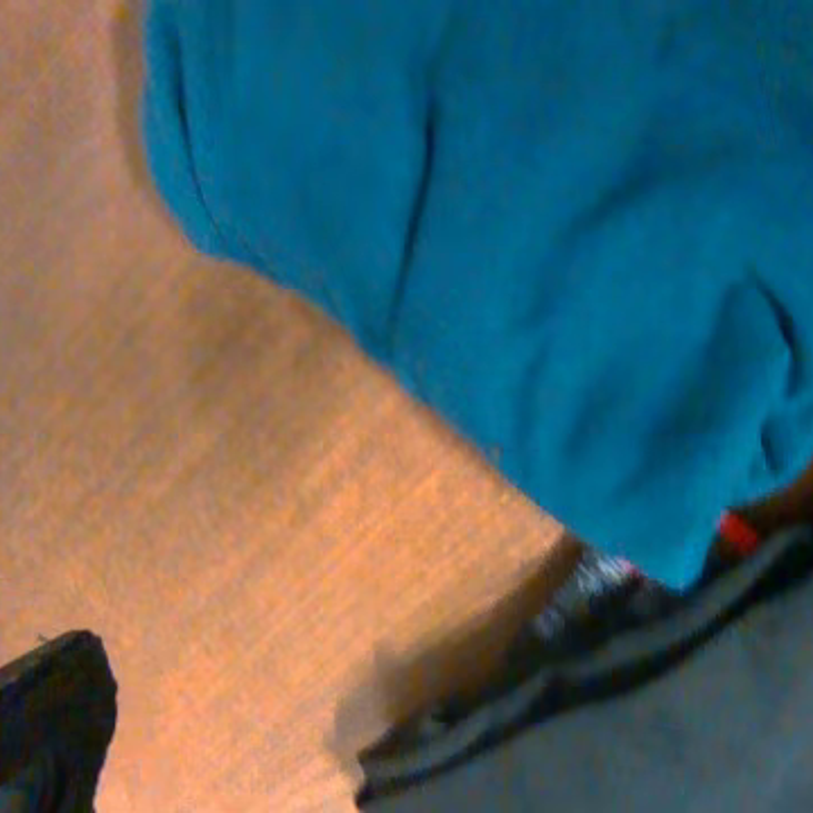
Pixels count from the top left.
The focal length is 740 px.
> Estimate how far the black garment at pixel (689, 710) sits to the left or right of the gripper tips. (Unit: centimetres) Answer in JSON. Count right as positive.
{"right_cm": 7.0}
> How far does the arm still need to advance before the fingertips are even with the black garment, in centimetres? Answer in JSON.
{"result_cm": 9.3}
